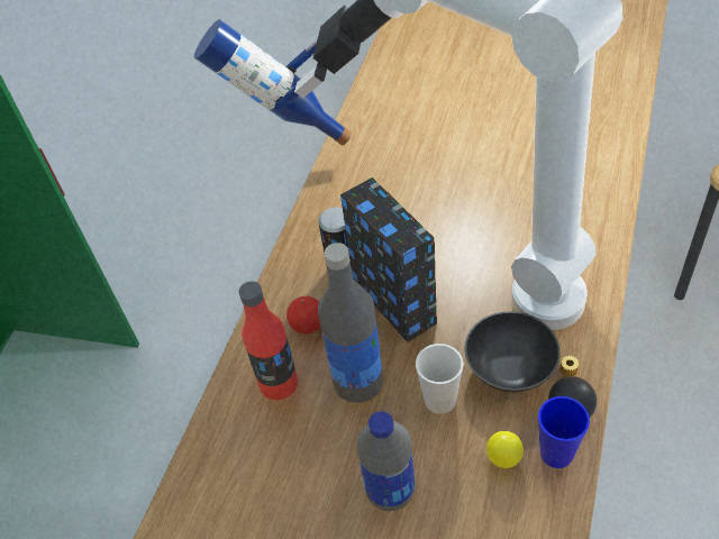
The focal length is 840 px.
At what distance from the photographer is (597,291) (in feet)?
4.38

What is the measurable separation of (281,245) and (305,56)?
324 millimetres

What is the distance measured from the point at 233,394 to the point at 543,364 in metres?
0.47

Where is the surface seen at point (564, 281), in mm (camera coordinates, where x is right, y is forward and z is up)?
(293, 1202, -17)

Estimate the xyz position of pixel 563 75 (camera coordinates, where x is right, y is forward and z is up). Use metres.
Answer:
(0.228, 0.941, 0.217)

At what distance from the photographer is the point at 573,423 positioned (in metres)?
1.14

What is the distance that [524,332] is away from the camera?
4.183 ft

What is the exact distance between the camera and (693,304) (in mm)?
2263

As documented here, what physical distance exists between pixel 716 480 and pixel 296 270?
3.873 feet

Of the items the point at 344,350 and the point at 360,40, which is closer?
the point at 344,350

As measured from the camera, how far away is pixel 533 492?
1.13m

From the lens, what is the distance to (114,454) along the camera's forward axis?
6.998 feet

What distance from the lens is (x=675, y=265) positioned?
92.58 inches

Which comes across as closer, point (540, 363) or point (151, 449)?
point (540, 363)

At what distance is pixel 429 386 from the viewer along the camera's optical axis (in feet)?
3.79

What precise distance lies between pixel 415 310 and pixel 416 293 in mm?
39
